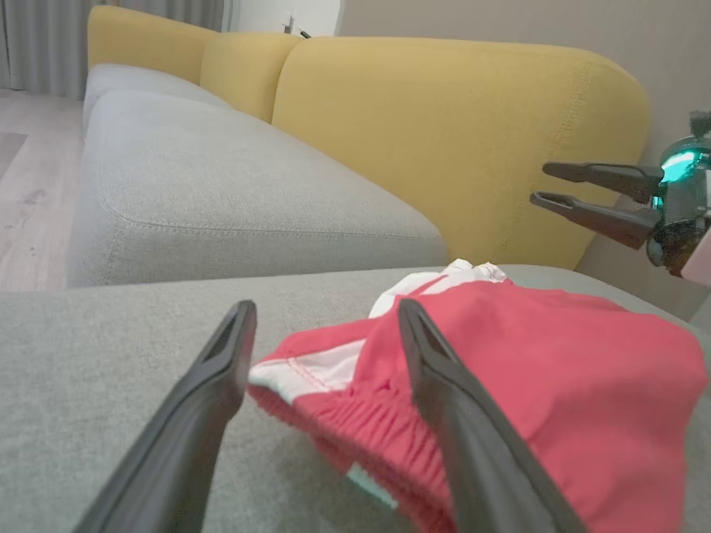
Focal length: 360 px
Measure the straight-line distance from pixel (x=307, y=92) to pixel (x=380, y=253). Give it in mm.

866 millimeters.

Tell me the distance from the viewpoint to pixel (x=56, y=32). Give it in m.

2.407 meters.

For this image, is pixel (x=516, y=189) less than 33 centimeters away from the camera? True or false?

False.

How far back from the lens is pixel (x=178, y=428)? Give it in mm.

61 millimeters.

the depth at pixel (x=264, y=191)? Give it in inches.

19.6 inches.

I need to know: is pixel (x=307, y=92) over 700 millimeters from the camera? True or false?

True.

